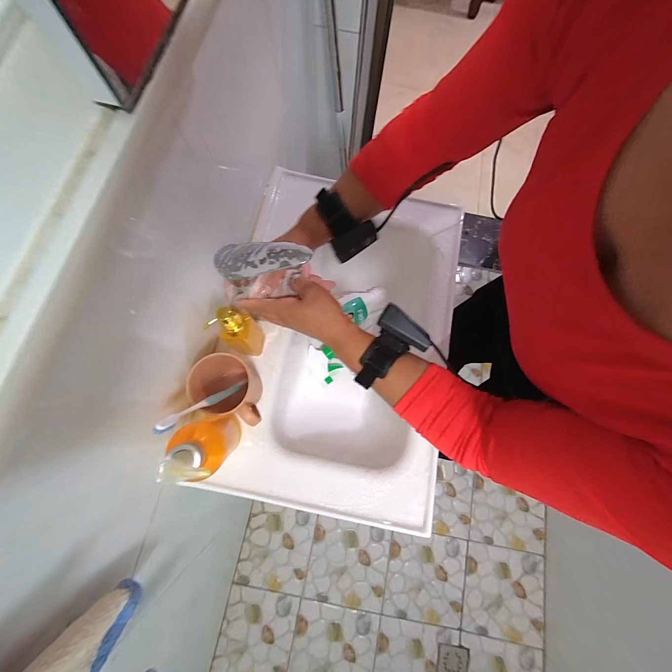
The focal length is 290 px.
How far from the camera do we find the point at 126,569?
37.1 cm

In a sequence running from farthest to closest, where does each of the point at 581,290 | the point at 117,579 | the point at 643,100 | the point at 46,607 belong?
the point at 117,579, the point at 46,607, the point at 581,290, the point at 643,100

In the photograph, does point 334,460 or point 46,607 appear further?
point 334,460

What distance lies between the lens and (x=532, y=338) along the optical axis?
0.259 meters

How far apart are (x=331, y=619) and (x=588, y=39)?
1.558m

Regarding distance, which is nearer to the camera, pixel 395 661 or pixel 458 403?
pixel 458 403

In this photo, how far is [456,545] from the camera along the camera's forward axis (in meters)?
1.156

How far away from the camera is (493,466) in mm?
292

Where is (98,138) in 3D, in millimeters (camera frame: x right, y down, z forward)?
(-92, -77, 112)

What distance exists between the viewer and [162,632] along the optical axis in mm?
1075

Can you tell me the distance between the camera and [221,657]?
105.4 centimetres

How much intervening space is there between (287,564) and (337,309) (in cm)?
122.9

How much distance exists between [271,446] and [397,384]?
25.8 cm

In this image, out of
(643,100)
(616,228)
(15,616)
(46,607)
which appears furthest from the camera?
(46,607)

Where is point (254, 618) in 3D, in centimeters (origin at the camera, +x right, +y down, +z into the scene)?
(-31.0, 107.3, 110.1)

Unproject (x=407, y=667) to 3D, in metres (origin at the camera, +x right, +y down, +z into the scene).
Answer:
(0.258, 1.201, 1.051)

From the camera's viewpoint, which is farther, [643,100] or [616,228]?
[616,228]

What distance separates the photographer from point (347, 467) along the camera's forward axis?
0.478 meters

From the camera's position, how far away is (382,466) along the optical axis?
48.4 centimetres

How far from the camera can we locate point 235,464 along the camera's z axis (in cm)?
46.2

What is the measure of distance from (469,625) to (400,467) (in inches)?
43.66

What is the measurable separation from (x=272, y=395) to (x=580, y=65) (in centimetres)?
50.0

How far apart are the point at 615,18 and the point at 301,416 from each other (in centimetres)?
58.9
